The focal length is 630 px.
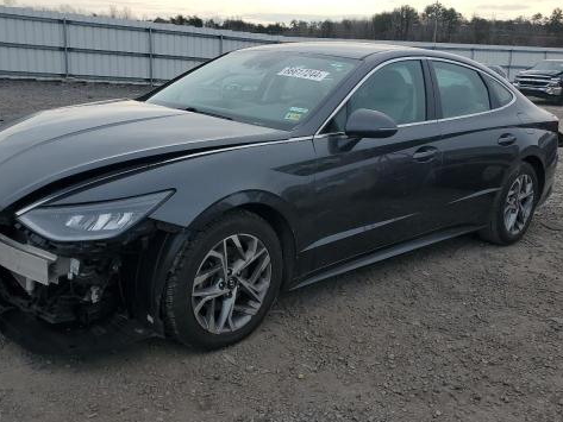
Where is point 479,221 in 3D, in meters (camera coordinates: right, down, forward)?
(1.60, 0.09, 5.21)

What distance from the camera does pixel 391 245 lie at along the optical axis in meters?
4.39

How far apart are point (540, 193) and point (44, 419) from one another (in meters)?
4.75

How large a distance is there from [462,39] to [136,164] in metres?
55.4

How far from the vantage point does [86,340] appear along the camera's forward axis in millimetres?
2929

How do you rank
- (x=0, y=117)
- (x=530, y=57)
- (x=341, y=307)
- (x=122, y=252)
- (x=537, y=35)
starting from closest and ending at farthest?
(x=122, y=252)
(x=341, y=307)
(x=0, y=117)
(x=530, y=57)
(x=537, y=35)

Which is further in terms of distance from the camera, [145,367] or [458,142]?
[458,142]

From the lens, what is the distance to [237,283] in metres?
3.34

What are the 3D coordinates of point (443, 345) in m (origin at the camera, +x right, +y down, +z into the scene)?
(0.93, 0.78, 3.70)

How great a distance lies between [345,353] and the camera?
351cm

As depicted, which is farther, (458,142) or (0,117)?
(0,117)

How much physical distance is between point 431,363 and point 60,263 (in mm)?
2039

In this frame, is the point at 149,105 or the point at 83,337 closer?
the point at 83,337

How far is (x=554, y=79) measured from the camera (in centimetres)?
2471

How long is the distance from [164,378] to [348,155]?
170cm

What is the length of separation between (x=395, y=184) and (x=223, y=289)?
1.51 m

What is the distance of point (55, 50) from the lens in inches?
712

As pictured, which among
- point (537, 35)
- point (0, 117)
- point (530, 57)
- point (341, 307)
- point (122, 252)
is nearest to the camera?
point (122, 252)

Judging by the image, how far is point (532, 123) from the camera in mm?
5590

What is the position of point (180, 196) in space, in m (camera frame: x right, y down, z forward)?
(-0.49, -0.07, 2.99)

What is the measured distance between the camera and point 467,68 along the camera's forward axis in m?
5.16

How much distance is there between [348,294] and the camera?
428 cm

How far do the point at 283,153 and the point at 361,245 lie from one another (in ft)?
3.07
